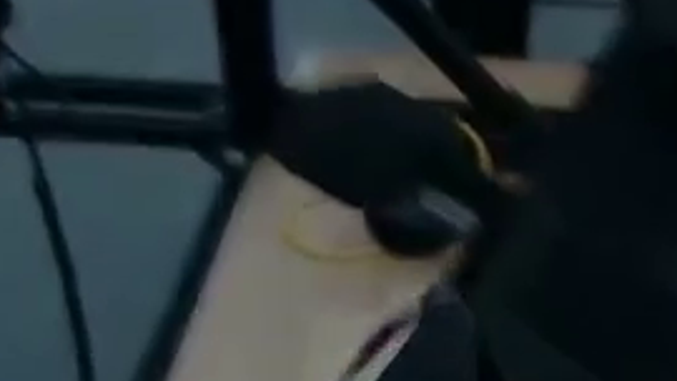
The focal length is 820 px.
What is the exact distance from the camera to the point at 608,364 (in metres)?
0.162

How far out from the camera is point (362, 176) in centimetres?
23.1

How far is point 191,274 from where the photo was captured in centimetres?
54.7

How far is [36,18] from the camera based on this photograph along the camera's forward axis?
2.508 m

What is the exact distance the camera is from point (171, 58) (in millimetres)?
2296

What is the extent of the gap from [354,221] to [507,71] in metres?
0.255

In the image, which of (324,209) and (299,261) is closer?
(299,261)

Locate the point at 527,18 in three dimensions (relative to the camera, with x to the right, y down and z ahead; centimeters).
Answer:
(22.7, -20.5, 96.6)

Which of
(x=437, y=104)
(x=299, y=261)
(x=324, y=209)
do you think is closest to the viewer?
(x=299, y=261)

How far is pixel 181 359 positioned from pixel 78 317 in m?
0.365

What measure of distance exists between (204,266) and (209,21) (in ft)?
6.666

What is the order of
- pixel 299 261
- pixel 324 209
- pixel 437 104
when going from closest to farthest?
pixel 299 261
pixel 324 209
pixel 437 104

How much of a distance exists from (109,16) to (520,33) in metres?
1.827

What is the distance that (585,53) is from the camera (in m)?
2.280

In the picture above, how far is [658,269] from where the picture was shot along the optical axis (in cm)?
15.7

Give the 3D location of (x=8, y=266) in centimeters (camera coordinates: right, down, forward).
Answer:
(-64.5, 15.1, 163.1)

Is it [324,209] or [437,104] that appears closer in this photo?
[324,209]

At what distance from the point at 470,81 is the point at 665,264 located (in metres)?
0.447

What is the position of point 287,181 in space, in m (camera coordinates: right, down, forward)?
(-0.039, -0.006, 0.630)

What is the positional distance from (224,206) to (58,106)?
0.191 meters

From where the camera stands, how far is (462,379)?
0.080 meters

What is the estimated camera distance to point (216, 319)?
1.686 feet
